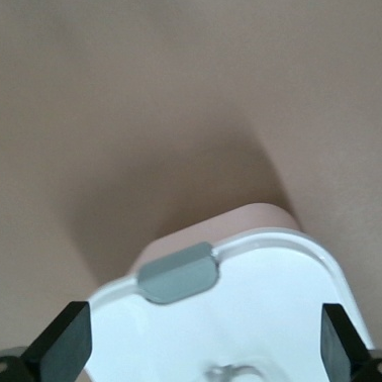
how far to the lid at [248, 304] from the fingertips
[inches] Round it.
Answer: 6 inches
